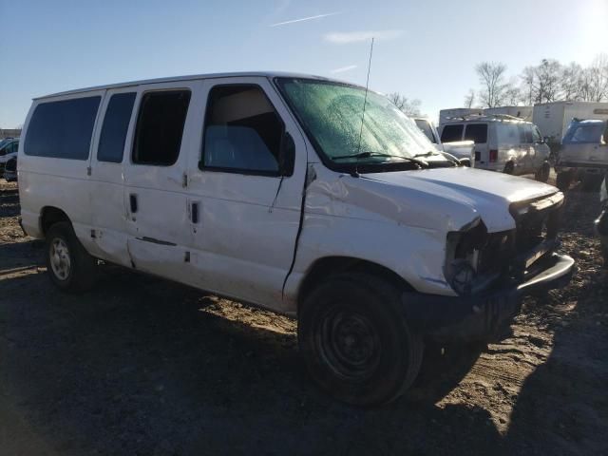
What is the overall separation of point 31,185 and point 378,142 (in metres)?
4.16

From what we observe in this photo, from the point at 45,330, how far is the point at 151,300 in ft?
3.73

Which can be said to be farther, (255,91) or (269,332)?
(269,332)

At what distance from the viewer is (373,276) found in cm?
320

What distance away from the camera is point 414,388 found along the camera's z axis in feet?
12.0

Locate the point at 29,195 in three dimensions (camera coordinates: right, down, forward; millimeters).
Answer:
(-3146, -376, 5859)

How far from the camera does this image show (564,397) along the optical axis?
11.6 feet

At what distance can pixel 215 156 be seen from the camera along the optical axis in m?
3.93

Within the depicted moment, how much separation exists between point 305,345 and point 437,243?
47.7 inches

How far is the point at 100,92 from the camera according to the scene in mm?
5059

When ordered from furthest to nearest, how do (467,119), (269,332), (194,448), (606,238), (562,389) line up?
1. (467,119)
2. (606,238)
3. (269,332)
4. (562,389)
5. (194,448)

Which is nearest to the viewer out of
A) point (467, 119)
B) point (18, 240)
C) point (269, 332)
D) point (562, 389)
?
point (562, 389)

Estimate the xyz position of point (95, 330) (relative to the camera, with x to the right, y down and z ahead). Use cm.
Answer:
(-192, 94, 471)

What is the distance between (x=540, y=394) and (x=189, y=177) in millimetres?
3027

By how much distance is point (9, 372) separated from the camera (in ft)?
12.7

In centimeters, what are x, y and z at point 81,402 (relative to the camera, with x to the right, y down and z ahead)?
(-150, 117, 343)

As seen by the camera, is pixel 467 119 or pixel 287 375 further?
pixel 467 119

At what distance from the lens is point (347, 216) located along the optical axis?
126 inches

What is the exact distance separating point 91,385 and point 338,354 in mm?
1795

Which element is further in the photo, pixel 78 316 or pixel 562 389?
pixel 78 316

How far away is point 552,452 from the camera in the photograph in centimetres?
291

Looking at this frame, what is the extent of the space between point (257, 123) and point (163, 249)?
4.56 ft

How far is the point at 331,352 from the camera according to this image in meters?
3.46
